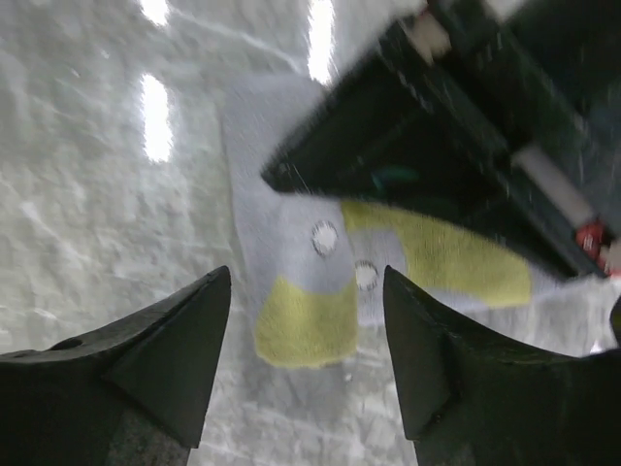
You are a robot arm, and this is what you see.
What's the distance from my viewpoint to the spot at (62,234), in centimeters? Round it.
19 cm

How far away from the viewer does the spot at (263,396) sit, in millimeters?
211 mm

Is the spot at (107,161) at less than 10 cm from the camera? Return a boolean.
False

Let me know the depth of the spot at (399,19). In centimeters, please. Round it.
10 cm

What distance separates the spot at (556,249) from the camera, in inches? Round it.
5 in

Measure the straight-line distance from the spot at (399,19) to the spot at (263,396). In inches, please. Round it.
8 in

